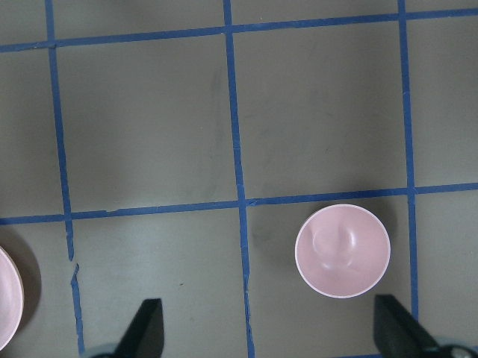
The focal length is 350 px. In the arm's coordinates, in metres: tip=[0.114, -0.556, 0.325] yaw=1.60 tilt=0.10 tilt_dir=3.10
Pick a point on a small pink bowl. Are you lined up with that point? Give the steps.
Small pink bowl: pixel (342, 244)
Spot straight below the gripper: (250, 221)
Error right in the image ≈ 0.127 m
Error up in the image ≈ -0.036 m
Image right, in the arm's axes = (cos(yaw), sin(yaw)) = (cos(1.60), sin(1.60)) = (-0.029, 1.000)
Image up, in the arm's axes = (-sin(yaw), cos(yaw)) = (-1.000, -0.029)
Move = error right * image right + error up * image up = 0.127 * (-0.029, 1.000) + (-0.036) * (-1.000, -0.029) = (0.032, 0.128) m
Target = tip + move = (0.114, -0.556) + (0.032, 0.128) = (0.146, -0.428) m
Distance to move = sqrt(0.032^2 + 0.128^2) = 0.132 m
Lined up (within 0.02 m)? 0.132 >= 0.02, so no
